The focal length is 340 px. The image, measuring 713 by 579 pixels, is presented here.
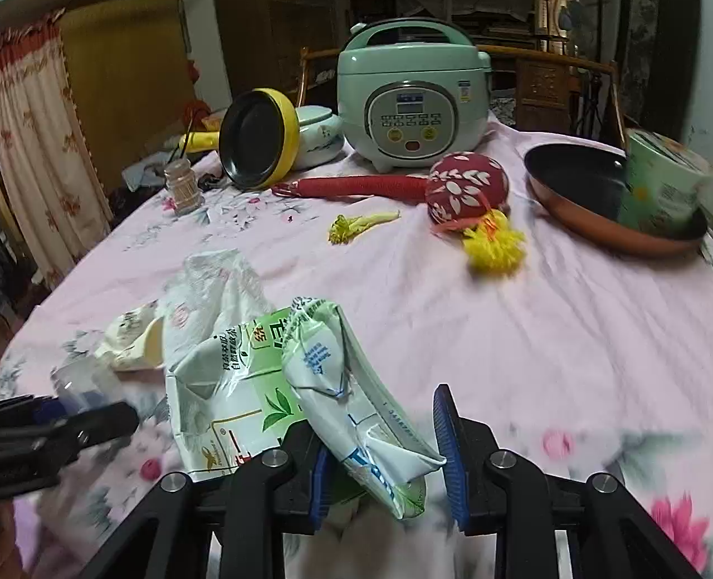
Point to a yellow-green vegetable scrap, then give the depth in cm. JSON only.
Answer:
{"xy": [359, 225], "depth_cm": 34.1}

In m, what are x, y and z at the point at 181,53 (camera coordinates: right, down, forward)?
(-1.298, -1.692, 1.791)

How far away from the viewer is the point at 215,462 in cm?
9.9

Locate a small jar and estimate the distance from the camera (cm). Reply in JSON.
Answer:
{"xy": [183, 189], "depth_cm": 46.4}

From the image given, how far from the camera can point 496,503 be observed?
6.0 centimetres

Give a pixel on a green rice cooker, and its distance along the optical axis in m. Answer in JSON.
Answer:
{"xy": [414, 102], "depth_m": 0.362}

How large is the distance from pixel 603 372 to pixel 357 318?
0.587 ft

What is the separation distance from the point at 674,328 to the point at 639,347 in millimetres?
56

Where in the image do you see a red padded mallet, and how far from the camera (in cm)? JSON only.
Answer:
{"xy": [434, 189], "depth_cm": 30.5}

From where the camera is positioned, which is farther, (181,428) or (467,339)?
(467,339)

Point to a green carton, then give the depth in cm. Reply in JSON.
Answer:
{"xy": [662, 186], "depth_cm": 21.7}

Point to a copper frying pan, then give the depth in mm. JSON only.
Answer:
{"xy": [606, 202], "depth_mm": 353}

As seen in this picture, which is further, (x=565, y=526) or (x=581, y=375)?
(x=581, y=375)

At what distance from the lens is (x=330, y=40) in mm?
2693

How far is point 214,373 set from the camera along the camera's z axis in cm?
11.1

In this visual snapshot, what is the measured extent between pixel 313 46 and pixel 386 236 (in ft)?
9.518

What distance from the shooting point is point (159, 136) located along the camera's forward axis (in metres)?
1.787

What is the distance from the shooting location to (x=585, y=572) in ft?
0.128

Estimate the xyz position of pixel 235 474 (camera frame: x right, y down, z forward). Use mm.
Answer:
(-30, 44, 70)

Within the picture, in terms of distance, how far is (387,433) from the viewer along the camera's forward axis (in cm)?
8.7

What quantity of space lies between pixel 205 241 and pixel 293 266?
0.148m

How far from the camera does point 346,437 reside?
0.081m

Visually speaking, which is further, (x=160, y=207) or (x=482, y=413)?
(x=160, y=207)
